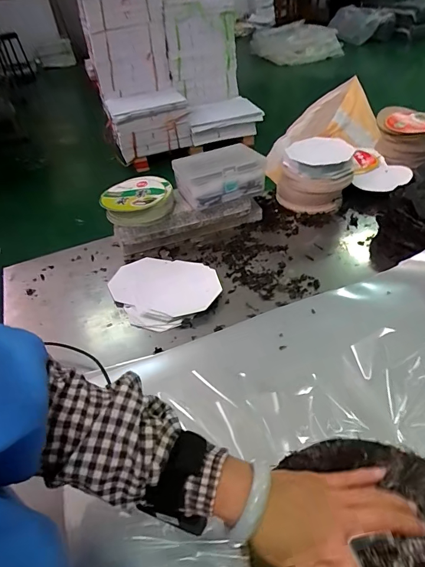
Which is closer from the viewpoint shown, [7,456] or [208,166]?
[7,456]

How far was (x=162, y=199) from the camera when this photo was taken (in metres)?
0.783

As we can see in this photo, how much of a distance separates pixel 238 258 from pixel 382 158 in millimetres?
497

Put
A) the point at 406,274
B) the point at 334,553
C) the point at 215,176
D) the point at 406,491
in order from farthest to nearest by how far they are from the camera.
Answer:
the point at 215,176
the point at 406,274
the point at 406,491
the point at 334,553

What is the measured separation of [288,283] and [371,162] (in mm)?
480

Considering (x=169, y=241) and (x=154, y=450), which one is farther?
(x=169, y=241)

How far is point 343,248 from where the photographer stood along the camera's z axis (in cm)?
79.2

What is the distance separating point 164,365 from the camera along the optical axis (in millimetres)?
614

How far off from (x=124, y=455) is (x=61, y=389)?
80 mm

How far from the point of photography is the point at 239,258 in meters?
0.810

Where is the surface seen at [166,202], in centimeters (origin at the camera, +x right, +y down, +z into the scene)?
(-9.4, -16.6, 78.9)

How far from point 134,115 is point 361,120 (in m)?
1.470

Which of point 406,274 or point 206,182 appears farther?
point 206,182

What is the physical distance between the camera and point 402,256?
0.732 m

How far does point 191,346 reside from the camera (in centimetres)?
63.2

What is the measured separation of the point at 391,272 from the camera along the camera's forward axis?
0.706 metres

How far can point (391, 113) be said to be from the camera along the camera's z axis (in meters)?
0.990

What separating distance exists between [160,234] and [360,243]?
0.422 m

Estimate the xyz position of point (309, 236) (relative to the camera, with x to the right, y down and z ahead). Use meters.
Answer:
(0.211, -0.102, 0.837)

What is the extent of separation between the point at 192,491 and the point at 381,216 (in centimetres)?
69.0

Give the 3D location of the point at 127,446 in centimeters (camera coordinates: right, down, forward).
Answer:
(-7.2, 13.8, 32.7)

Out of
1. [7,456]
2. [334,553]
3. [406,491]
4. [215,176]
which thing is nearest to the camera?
[7,456]

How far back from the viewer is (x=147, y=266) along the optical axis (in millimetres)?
795
